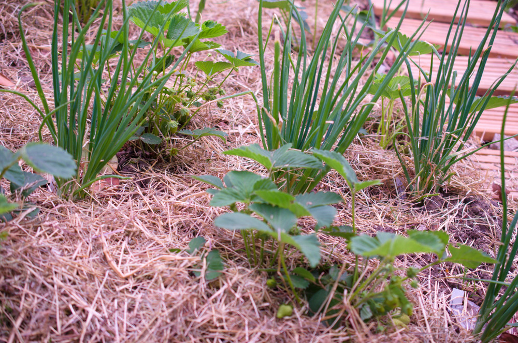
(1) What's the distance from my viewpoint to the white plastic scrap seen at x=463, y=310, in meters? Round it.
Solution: about 0.60 meters
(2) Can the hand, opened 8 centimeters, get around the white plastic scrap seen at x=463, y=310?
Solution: yes
